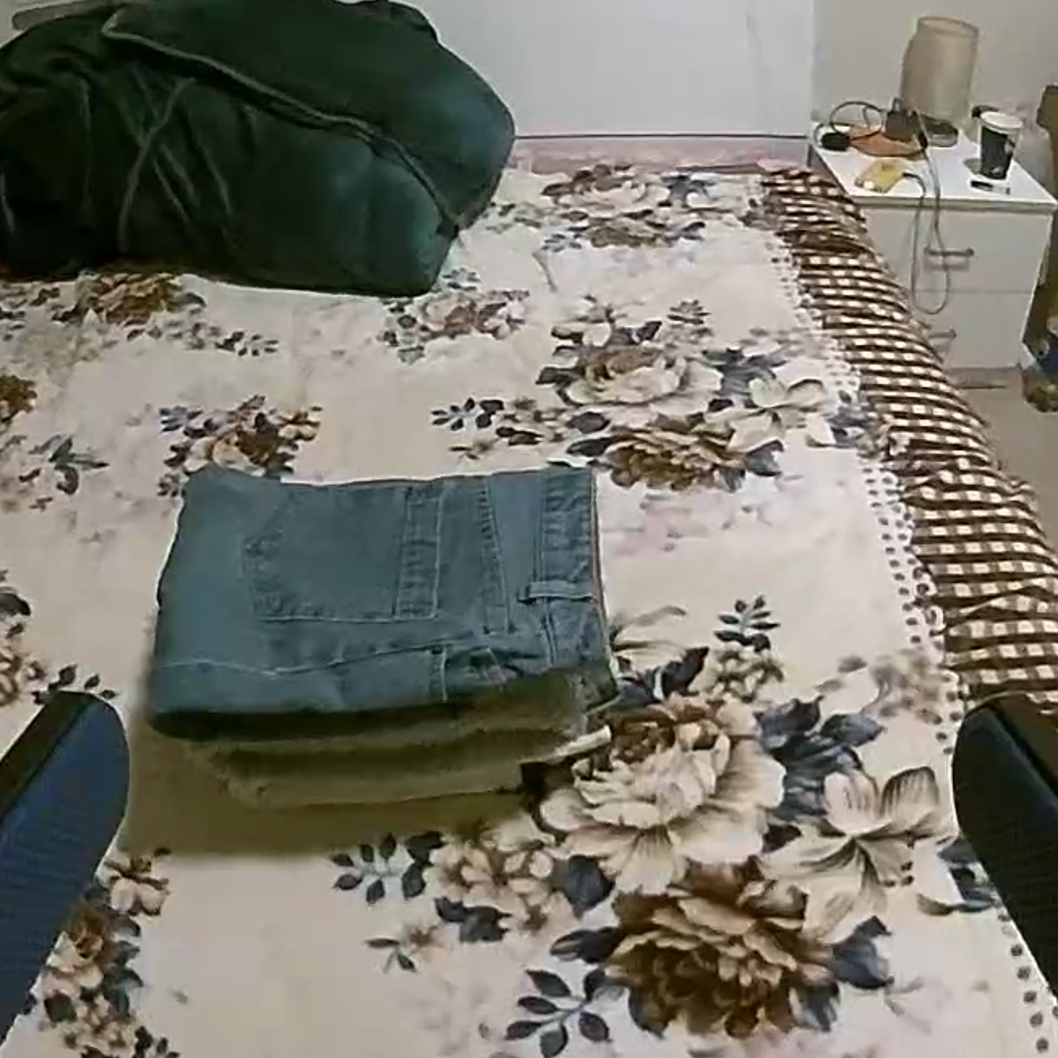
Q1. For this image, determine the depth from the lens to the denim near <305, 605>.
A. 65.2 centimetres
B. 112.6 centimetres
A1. A.

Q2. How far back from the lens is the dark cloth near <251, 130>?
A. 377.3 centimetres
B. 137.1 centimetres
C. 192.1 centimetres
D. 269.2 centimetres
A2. B.

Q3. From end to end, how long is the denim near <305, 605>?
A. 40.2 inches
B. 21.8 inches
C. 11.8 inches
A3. C.

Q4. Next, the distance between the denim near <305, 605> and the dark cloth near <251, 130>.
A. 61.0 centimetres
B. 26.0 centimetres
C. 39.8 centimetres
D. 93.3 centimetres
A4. D.

